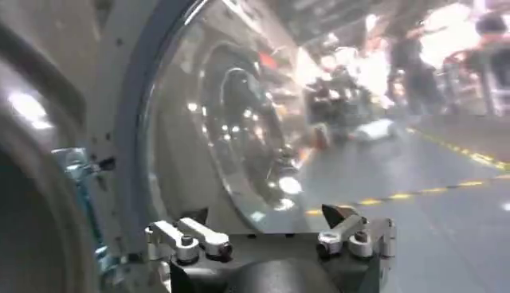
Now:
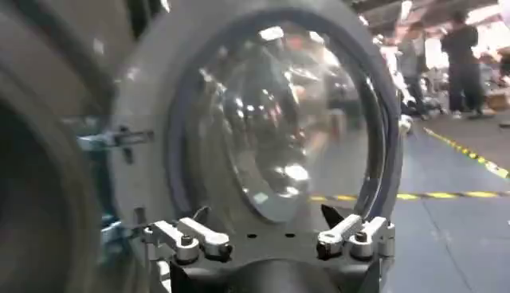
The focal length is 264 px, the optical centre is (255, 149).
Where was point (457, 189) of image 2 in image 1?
[448, 182]
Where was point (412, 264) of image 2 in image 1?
[417, 261]
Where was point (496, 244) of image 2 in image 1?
[494, 228]
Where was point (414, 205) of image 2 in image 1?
[410, 204]
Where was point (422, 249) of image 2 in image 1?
[425, 245]
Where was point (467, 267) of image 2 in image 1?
[471, 255]
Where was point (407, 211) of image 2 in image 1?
[405, 210]
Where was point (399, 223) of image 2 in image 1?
[399, 223]
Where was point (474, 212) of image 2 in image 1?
[468, 201]
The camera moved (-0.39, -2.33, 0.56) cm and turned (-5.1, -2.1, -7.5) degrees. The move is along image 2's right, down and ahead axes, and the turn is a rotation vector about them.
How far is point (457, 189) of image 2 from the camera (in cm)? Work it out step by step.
Match in image 1: (448, 182)
Lens distortion: small
Corrected for the turn = (448, 182) rotated by (5.1, 2.1, 7.5) degrees = (456, 185)
Parallax in y = 185 - 189 = -4 px, too small to triangulate
Depth by eye ≈ 158.5 cm
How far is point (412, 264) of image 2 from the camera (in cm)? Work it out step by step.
Match in image 1: (417, 261)
Lens distortion: small
Corrected for the turn = (417, 261) rotated by (5.1, 2.1, 7.5) degrees = (410, 257)
Parallax in y = 257 - 264 = -7 px, too small to triangulate
Depth by eye ≈ 95.9 cm
